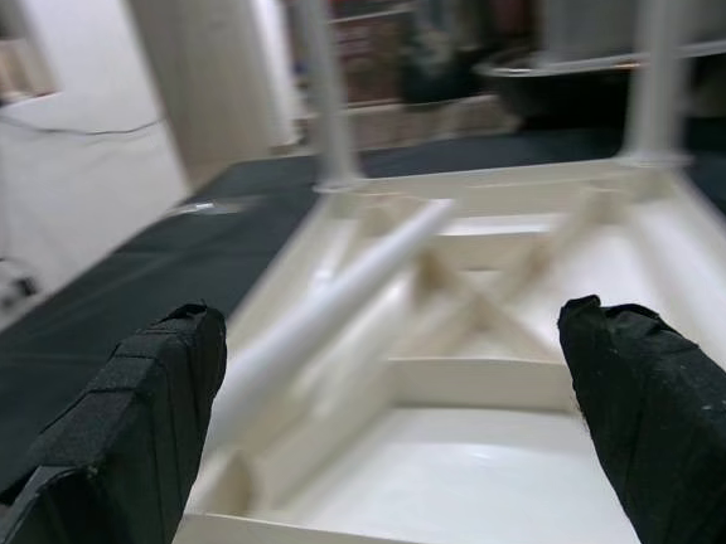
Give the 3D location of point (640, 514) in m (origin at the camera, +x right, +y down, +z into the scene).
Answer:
(0.042, 0.037, 0.078)

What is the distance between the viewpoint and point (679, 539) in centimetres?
7.0

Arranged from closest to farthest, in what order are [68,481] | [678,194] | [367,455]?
[68,481]
[367,455]
[678,194]

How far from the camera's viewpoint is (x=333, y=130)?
0.55m

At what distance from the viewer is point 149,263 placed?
56.7cm

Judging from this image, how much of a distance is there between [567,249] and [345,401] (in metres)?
0.22

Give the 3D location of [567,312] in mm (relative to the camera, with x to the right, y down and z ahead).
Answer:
(40, 8, 101)

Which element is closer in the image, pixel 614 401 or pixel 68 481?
pixel 68 481

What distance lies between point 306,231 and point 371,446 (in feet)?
0.86

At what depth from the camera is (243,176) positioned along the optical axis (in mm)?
817

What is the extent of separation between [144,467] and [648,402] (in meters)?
0.07

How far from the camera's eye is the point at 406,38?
1103mm

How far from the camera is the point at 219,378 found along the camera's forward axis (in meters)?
0.10

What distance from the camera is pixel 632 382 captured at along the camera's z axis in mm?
79

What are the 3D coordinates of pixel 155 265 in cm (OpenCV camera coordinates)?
(-23.1, -0.8, 56.1)

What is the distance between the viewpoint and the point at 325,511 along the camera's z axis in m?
0.24

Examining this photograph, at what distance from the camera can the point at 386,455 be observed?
0.868 ft

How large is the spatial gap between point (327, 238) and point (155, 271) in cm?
19.7

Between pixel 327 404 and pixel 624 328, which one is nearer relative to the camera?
pixel 624 328

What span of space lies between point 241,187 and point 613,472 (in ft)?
2.44

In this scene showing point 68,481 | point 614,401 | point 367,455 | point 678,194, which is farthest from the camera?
point 678,194

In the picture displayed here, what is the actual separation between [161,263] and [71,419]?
53.2 cm

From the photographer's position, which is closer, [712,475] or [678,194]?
[712,475]
